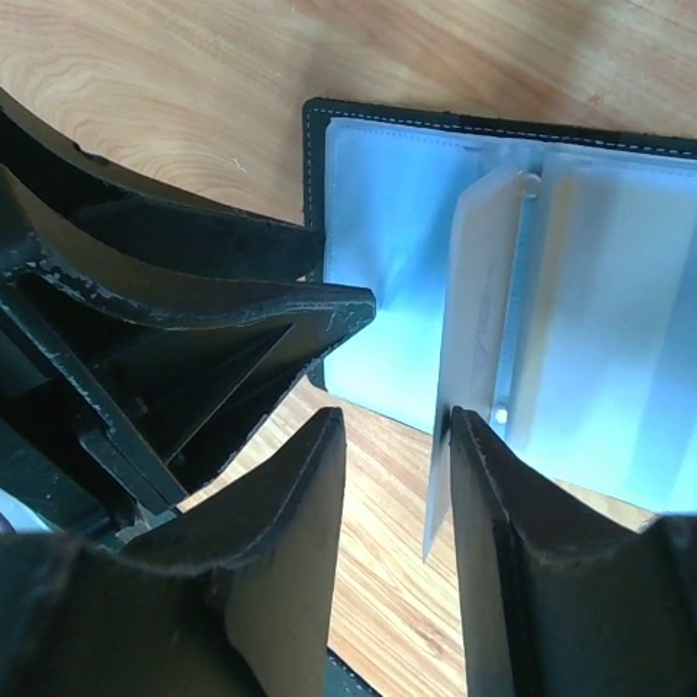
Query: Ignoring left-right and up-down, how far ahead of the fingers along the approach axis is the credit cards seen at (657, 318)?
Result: 27 millimeters
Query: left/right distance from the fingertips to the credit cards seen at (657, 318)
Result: right by 73 millimeters
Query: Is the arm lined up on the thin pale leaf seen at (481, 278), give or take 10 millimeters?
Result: no
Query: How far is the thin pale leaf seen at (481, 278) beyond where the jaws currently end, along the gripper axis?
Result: 29 millimeters
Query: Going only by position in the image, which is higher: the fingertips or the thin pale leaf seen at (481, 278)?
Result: the thin pale leaf seen at (481, 278)
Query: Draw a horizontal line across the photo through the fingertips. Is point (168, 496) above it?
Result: no
